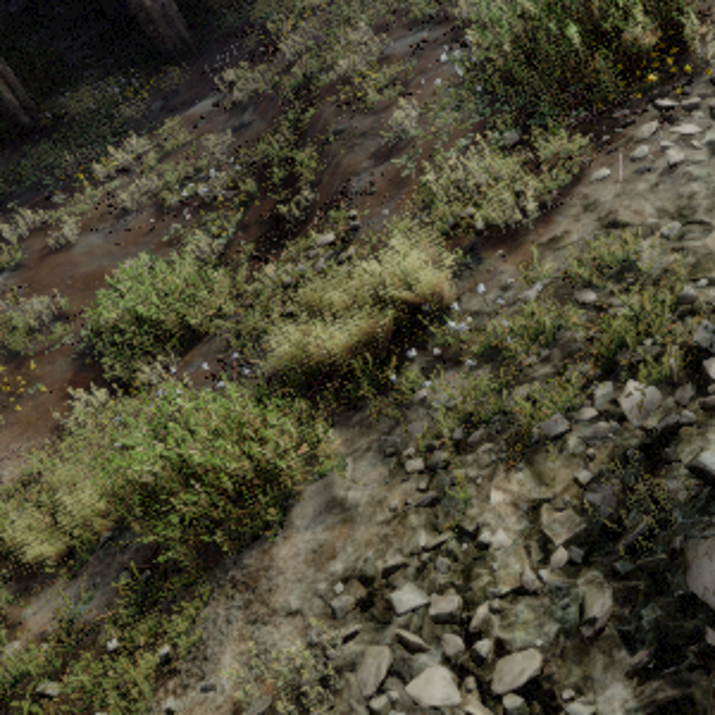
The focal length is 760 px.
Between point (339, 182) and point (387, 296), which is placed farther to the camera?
point (339, 182)

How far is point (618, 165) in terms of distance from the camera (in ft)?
14.1

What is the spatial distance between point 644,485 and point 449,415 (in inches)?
36.8

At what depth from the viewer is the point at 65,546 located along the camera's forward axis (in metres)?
4.19

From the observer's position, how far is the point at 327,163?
270 inches

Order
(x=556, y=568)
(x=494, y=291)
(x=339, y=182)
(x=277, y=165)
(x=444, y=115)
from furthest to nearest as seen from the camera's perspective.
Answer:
1. (x=277, y=165)
2. (x=339, y=182)
3. (x=444, y=115)
4. (x=494, y=291)
5. (x=556, y=568)

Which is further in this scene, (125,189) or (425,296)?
(125,189)

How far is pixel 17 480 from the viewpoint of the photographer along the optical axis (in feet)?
18.4

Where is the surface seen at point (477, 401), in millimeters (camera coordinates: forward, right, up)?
(3397, 559, -201)

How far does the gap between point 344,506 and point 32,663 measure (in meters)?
1.39

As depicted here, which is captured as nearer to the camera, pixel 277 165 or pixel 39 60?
pixel 277 165

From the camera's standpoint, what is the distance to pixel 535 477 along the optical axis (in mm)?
2949

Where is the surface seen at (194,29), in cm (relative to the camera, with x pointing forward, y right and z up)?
(1261, -239, 508)

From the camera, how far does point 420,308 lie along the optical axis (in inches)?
161

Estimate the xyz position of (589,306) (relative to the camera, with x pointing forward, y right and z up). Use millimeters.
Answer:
(3519, 1125, 245)

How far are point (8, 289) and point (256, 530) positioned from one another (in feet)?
18.8

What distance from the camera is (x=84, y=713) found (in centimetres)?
328

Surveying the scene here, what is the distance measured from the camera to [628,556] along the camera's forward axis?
8.04 feet

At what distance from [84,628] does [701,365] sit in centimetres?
293

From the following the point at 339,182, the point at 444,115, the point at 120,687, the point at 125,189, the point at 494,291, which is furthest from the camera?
the point at 125,189

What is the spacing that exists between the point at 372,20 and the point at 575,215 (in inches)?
219

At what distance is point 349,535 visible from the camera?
10.6 ft

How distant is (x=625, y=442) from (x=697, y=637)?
85cm
